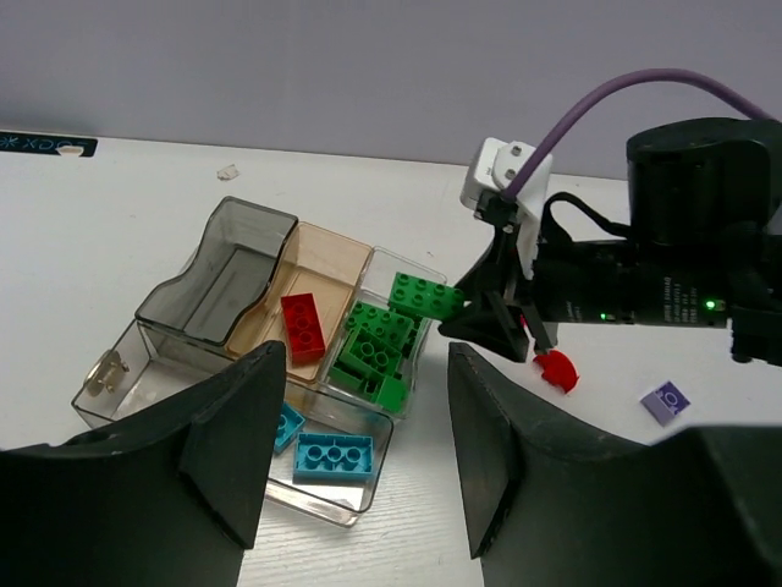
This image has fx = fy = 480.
Operator: When adding a border on one side to centre the tray @ (255, 213), which side gets the border, right or left?
Robot: left
Operator: Where, right or left, would the tray @ (255, 213) be in a top-bottom flipped copy of the picture?
Robot: left
